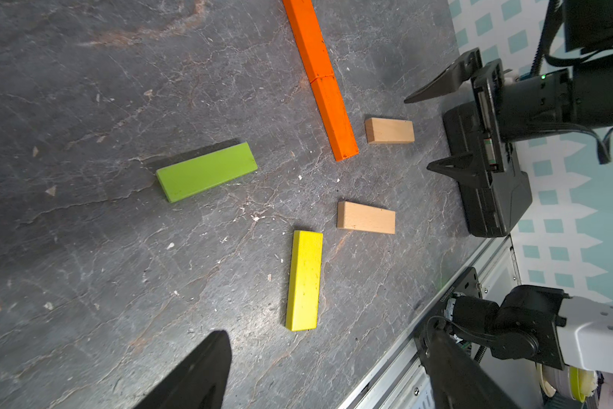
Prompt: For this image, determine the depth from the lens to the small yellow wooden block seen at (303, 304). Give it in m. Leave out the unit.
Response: 0.25

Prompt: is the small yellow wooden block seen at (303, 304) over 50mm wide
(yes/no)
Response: No

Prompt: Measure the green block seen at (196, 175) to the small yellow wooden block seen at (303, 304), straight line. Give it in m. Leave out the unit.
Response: 0.15

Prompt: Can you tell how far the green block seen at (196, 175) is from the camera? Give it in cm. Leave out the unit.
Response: 20

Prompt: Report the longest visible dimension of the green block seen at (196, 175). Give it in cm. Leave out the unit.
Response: 7

